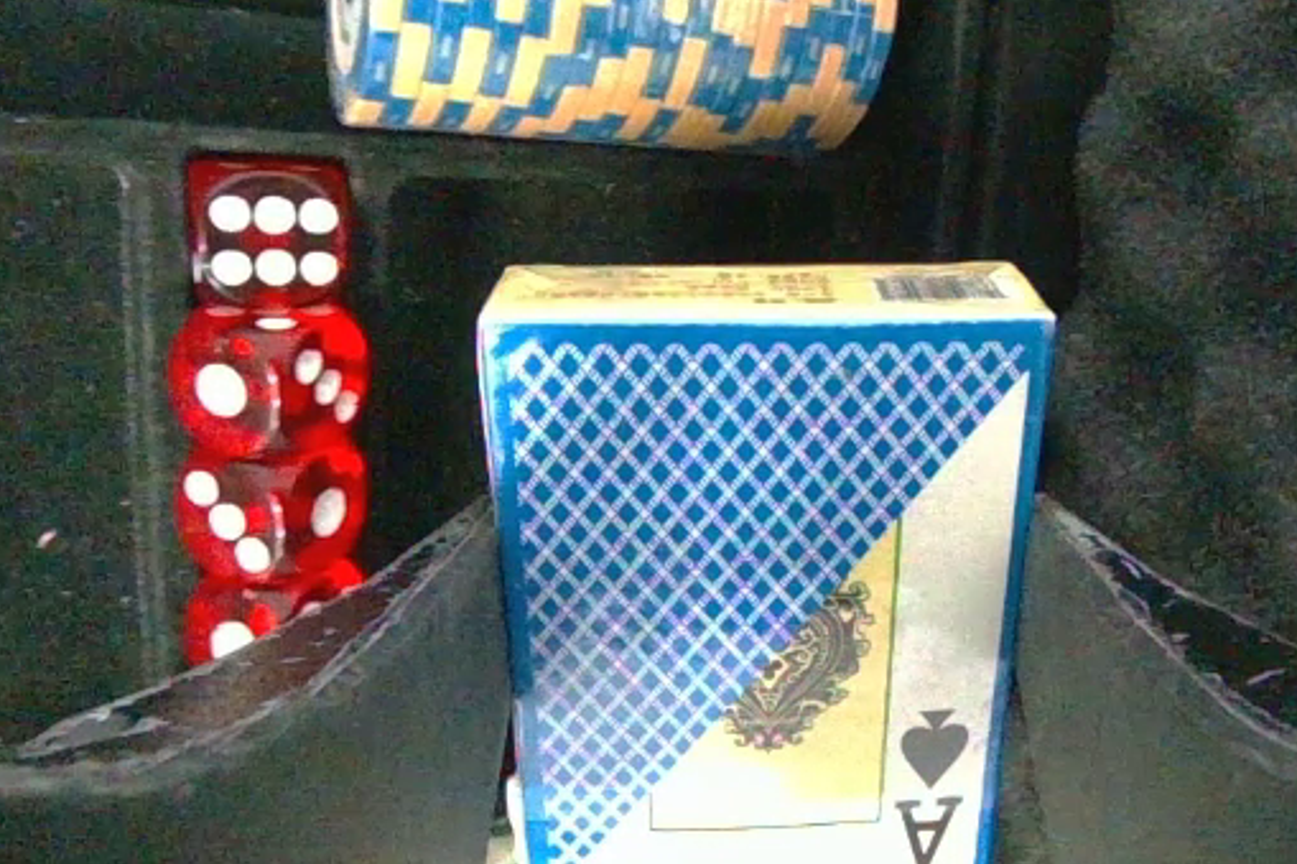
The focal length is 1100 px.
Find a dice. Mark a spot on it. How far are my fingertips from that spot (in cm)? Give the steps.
Where the fingertips would meet: pixel (762, 513), depth ≈ 14.9 cm
Dice: pixel (268, 368), depth ≈ 13.4 cm
Forward = object depth - fingertip depth = 13.4 - 14.9 = -1.5 cm
Right of the fingertips ≈ -6.1 cm
Down from the fingertips ≈ -1.9 cm
Distance = √(forward² + right² + down²) = √((-1.5)² + (-6.1)² + (-1.9)²) = 6.6 cm
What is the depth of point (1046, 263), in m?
0.175
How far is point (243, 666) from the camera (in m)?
0.088
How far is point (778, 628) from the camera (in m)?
0.132
